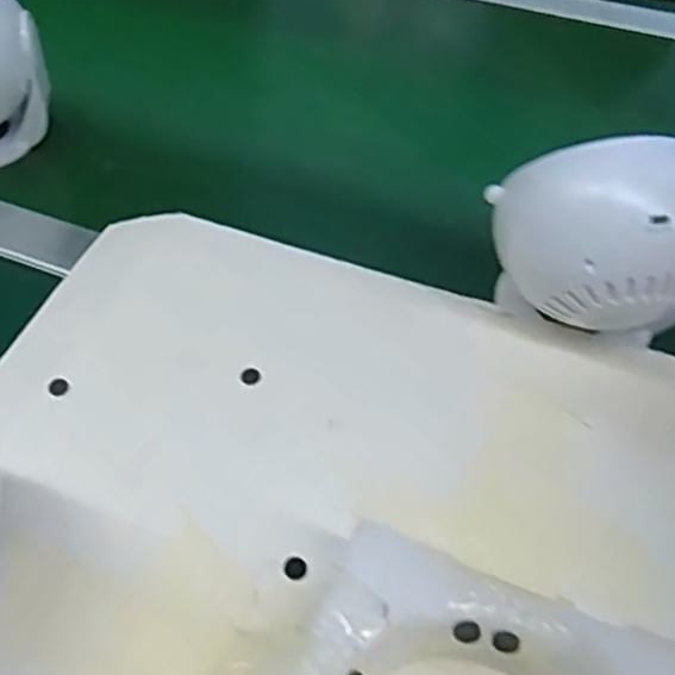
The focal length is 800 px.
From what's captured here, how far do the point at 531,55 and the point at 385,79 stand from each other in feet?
0.684

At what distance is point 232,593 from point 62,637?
0.075 m

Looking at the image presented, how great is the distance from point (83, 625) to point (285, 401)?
14.4 centimetres

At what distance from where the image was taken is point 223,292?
1.496ft

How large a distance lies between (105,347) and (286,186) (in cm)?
90.0

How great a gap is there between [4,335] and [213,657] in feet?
0.699

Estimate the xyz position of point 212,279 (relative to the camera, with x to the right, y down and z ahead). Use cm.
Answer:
(-7.3, -3.4, 46.0)

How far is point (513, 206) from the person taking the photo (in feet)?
1.349

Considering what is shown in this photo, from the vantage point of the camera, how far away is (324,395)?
0.423 metres

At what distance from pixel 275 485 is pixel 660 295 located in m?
0.205

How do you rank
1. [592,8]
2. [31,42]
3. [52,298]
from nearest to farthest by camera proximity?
[52,298] < [31,42] < [592,8]

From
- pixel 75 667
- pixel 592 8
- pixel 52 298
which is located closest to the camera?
pixel 75 667

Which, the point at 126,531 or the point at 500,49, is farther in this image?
the point at 500,49

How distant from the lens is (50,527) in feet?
1.222

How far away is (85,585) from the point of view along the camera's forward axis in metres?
0.359

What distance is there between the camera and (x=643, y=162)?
1.233 ft

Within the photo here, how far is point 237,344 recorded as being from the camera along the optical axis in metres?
0.439

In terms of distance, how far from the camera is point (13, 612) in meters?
0.347

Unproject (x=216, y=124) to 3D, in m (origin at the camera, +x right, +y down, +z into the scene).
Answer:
(-0.191, -0.335, 1.221)

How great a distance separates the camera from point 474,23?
1.093 meters

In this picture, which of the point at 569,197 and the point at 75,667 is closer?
the point at 75,667

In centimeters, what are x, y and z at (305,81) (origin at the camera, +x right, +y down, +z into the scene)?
(-5.0, -38.7, 118.1)
